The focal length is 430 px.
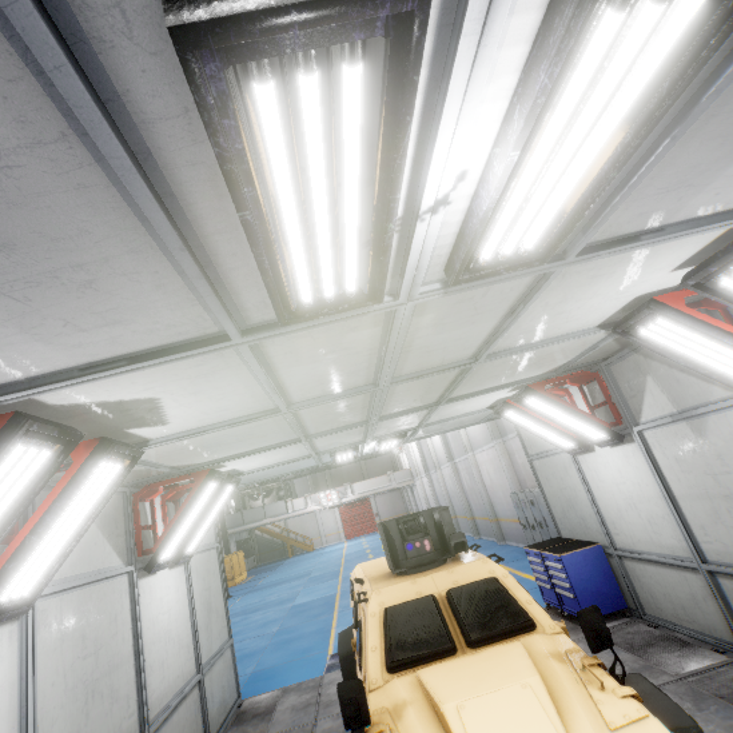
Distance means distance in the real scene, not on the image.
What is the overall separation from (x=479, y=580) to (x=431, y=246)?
353cm

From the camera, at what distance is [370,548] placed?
1323 inches

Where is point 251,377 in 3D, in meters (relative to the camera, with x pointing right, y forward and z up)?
(-0.91, 3.33, -0.08)

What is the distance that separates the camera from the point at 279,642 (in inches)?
514

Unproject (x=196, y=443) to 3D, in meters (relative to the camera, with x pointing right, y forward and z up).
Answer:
(-1.99, 4.92, -0.90)

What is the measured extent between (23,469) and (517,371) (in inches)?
216

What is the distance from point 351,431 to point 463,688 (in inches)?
162

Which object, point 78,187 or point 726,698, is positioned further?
point 726,698

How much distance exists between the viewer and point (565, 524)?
952 cm

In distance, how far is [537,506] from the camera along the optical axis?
13814mm

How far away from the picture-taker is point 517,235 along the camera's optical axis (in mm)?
2196

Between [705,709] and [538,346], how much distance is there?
4.30 m

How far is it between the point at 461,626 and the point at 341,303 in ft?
10.6

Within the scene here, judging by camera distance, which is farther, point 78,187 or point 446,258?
point 446,258

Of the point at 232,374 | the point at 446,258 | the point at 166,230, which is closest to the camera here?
the point at 166,230

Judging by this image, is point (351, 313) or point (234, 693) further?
point (234, 693)

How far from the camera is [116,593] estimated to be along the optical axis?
525 centimetres

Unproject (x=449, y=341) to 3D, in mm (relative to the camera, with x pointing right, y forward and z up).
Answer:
(728, 3857, 235)

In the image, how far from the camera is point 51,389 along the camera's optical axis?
243 cm

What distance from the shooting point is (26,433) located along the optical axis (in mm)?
2624

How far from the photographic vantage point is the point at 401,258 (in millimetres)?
2260

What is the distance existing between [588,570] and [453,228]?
811 centimetres

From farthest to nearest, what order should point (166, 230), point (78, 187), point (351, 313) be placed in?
1. point (351, 313)
2. point (166, 230)
3. point (78, 187)
